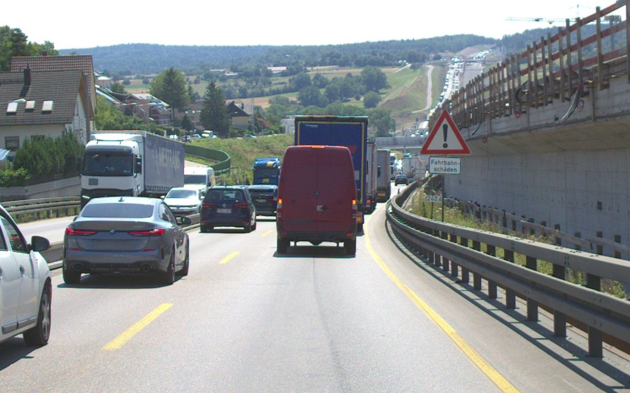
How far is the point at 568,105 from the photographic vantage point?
37.6m

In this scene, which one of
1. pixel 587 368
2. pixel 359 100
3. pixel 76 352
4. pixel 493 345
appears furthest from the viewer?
pixel 359 100

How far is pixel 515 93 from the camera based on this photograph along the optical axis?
1882 inches

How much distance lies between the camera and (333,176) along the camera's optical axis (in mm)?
35778

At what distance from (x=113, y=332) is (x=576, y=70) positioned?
21054 millimetres

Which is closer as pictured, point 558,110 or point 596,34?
point 596,34

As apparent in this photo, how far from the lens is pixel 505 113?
5064 cm

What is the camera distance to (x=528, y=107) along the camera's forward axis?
44180 mm

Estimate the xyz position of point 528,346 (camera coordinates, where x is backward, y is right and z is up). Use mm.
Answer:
(-15251, 2159, -1508)

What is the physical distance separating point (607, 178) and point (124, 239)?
18.3 m

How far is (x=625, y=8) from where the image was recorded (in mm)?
29845

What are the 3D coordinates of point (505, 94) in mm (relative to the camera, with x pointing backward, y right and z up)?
(-50581, 6356, 3395)

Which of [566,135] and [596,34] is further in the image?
[566,135]

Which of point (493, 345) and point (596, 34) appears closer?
point (493, 345)

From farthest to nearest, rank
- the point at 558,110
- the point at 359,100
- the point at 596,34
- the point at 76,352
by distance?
the point at 359,100 → the point at 558,110 → the point at 596,34 → the point at 76,352

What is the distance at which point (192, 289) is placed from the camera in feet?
76.2

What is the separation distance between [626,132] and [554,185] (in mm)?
15577

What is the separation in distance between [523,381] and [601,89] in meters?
21.3

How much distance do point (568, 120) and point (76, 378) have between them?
27029 millimetres

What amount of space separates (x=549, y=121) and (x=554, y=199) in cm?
755

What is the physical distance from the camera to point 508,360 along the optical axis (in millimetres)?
13866

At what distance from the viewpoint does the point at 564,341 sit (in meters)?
15.8

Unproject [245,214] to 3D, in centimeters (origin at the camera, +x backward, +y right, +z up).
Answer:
(-5218, -239, -62)
